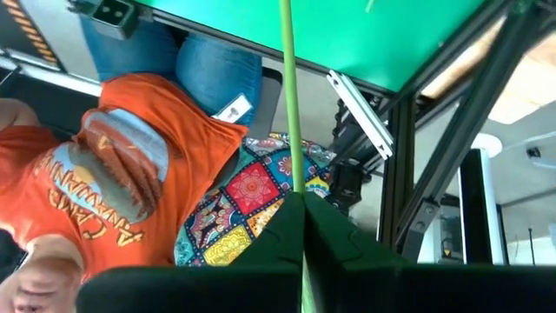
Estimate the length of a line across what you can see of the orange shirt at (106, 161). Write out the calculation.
Real size ~ 49.7 cm
Edges: (64, 235), (155, 76)
Size in the image = sqrt((155 - 64)**2 + (235 - 76)**2) = 183 px
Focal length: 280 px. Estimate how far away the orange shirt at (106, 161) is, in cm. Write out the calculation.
Distance = focal length * real size / size in the image = 280 * 49.7 / 183 = 76.0 cm
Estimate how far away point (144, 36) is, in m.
0.731
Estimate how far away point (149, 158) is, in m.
0.743
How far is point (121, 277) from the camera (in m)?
0.034
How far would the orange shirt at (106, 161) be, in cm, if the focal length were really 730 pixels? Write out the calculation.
Distance = focal length * real size / size in the image = 730 * 49.7 / 183 = 198.3 cm
